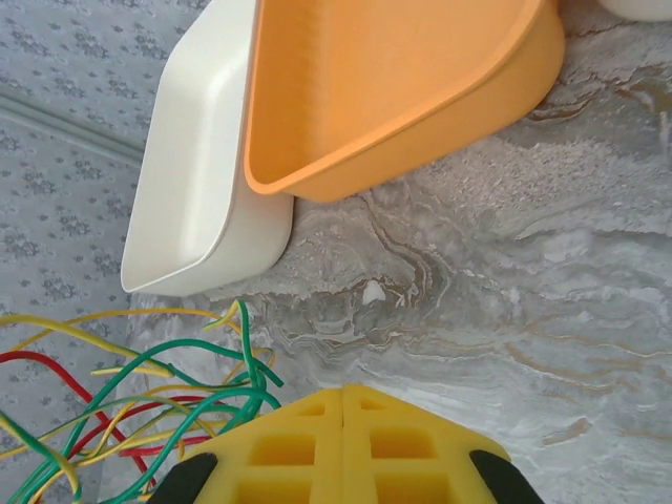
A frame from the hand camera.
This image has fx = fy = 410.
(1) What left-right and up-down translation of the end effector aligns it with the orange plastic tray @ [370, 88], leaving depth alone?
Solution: Right: 2.9 centimetres, up: 4.9 centimetres
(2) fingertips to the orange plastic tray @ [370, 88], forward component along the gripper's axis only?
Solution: Approximately 31.3 centimetres
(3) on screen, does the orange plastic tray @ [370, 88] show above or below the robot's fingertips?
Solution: Above
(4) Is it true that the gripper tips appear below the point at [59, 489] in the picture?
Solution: No
